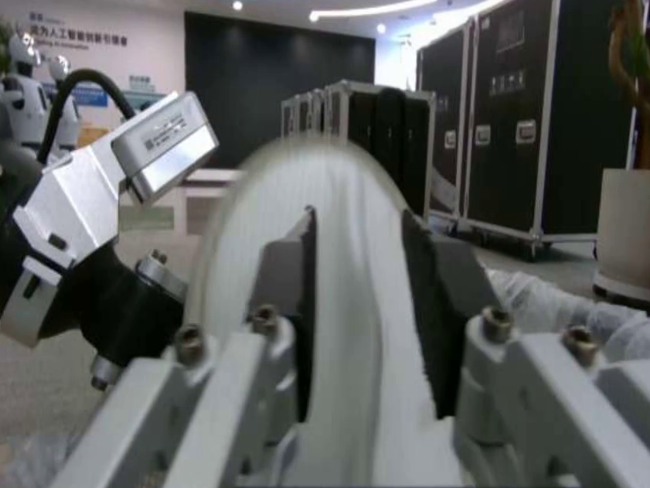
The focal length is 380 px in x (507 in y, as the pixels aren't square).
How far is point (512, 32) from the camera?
2.292 meters

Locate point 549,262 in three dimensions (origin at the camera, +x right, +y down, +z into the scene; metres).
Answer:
(1.481, 0.092, 2.394)

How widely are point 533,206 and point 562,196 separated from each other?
204 mm

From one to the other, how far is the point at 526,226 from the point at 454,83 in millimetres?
995

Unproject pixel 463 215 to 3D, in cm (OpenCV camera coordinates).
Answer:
(106.0, -16.3, 281.2)

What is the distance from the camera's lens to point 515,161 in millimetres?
2385

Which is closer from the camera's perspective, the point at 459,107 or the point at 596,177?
the point at 596,177

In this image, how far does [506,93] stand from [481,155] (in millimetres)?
367

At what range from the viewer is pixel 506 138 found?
242.9cm

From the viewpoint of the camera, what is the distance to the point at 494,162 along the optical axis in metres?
2.535

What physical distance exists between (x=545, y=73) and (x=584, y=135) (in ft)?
1.441

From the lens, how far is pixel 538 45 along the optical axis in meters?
2.135

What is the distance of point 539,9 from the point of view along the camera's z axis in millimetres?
2101

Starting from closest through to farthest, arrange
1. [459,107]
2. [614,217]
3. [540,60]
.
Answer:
[614,217] → [540,60] → [459,107]

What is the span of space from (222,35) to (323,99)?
15.395 ft

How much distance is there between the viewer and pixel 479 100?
2595 millimetres

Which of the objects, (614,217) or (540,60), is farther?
(540,60)

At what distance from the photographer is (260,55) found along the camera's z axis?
19.005ft

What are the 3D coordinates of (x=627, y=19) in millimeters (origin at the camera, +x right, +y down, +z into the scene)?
(1254, -696, 1491)

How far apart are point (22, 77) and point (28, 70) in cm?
8.5

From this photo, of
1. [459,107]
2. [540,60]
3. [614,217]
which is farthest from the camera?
[459,107]

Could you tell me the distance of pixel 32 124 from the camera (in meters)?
2.487

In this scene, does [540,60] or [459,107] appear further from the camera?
[459,107]
